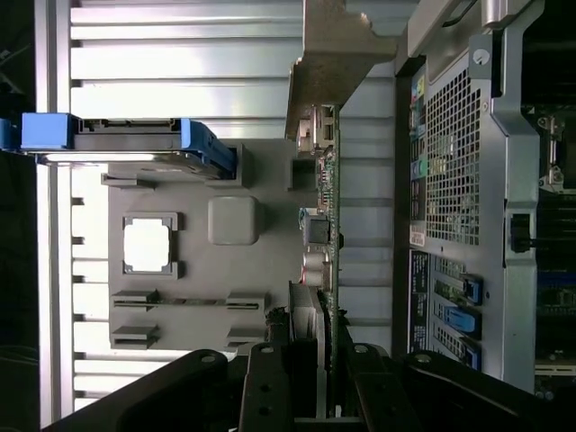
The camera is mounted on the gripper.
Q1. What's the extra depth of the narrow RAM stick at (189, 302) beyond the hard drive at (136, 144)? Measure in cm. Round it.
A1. The gap is 14 cm.

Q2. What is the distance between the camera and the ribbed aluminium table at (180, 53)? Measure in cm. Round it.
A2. Maybe 35 cm.

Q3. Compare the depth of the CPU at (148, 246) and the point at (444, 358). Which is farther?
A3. Looks like the CPU at (148, 246).

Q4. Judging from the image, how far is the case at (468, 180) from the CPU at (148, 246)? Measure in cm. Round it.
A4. Estimated: 28 cm.

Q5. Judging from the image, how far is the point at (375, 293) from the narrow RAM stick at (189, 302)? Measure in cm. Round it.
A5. Just about 18 cm.

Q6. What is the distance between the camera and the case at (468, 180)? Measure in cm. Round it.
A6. I'd estimate 22 cm.

